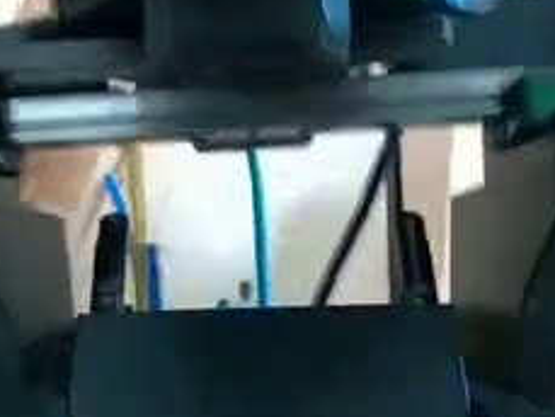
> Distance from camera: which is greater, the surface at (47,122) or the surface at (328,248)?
The surface at (328,248), I'd say.
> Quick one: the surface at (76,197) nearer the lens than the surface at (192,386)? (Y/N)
N
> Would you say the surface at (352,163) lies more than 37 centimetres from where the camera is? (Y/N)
N
